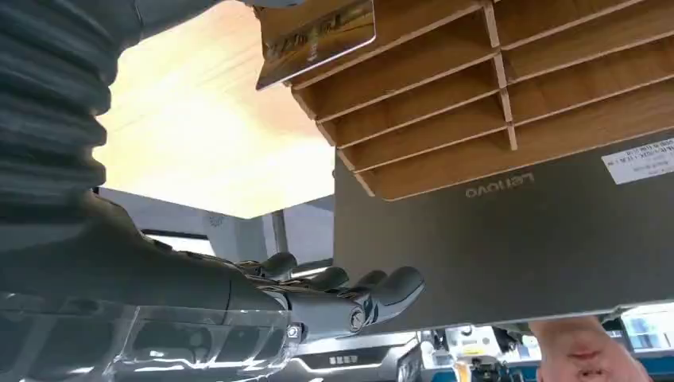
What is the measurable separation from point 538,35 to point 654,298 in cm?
21.3

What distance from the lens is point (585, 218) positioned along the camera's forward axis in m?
0.283

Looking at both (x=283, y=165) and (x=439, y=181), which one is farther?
(x=283, y=165)

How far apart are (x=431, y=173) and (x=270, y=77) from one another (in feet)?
0.472

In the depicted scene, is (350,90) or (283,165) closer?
(350,90)

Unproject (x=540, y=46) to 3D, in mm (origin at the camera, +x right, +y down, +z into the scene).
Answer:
(107, -78, 180)

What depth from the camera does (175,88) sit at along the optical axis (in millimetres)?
292

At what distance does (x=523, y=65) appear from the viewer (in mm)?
182

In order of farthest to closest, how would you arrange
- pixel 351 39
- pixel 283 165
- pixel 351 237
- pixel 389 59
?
pixel 283 165, pixel 351 237, pixel 389 59, pixel 351 39

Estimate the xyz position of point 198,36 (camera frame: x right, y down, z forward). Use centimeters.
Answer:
(-9.8, -11.1, 24.0)

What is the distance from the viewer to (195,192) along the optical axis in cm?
56.3

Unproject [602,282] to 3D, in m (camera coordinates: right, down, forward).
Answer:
(0.201, 0.067, 0.259)

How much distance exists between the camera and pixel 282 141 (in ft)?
1.440

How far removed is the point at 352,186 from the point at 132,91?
236mm

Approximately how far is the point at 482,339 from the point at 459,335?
132mm

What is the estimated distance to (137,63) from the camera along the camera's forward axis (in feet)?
0.832

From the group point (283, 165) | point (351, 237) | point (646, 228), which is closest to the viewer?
point (646, 228)

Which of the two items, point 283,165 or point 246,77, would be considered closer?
point 246,77

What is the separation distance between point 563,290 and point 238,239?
4.883 feet

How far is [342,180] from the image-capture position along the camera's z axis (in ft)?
1.364

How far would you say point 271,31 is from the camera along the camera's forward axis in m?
0.169

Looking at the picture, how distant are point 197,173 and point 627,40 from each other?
18.46 inches

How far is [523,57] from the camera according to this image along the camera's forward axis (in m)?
0.183
